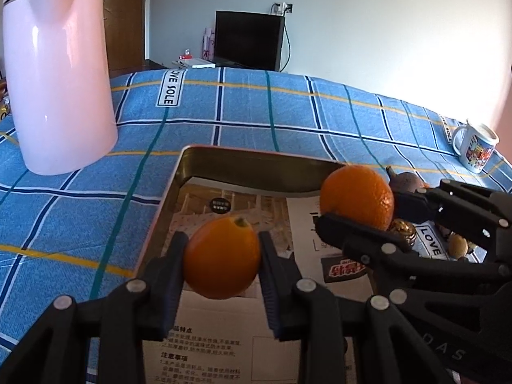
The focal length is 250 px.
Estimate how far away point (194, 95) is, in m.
0.363
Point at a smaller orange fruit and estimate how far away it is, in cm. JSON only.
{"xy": [222, 252], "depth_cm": 9.1}
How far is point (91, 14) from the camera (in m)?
0.189
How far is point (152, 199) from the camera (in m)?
0.217
